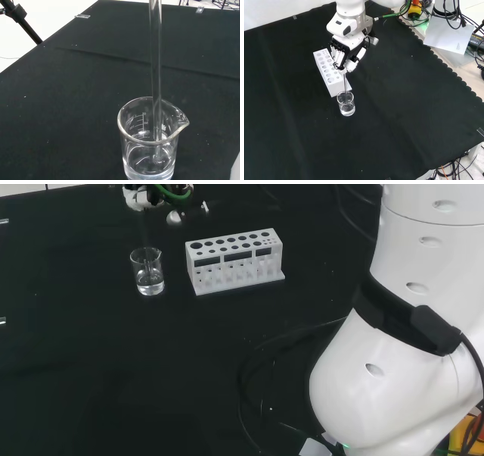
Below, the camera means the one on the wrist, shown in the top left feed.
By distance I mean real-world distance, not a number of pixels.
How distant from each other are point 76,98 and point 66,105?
21 millimetres

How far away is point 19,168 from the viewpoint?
0.319 meters

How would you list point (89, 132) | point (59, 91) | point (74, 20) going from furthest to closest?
point (74, 20) → point (59, 91) → point (89, 132)

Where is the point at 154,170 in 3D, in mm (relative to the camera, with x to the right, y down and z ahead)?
(38, 90, 259)

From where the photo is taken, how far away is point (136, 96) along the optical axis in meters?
0.418

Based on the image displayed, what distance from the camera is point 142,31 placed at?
60.9cm

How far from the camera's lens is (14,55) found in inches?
78.28

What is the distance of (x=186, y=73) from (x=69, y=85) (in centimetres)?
23.3

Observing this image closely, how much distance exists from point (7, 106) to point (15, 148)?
4.06 inches

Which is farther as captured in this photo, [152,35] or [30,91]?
[152,35]

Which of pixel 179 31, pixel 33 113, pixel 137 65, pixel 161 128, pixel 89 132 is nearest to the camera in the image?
pixel 161 128

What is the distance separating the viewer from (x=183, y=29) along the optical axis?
23.66 inches

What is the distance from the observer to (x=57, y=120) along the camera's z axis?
384mm

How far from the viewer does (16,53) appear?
6.525 feet

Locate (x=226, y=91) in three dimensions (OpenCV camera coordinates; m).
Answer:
(0.189, 0.001, 0.414)

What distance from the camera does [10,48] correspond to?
78.50 inches

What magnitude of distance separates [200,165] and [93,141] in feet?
0.507

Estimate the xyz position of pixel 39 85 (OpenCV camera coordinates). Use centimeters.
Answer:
(-16.2, -1.1, 45.9)

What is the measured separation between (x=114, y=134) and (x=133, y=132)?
6.5 centimetres

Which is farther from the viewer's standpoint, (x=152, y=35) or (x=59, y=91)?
(x=152, y=35)

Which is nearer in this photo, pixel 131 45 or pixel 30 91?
pixel 30 91

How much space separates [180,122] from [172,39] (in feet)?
1.179

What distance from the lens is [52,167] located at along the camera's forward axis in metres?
0.318
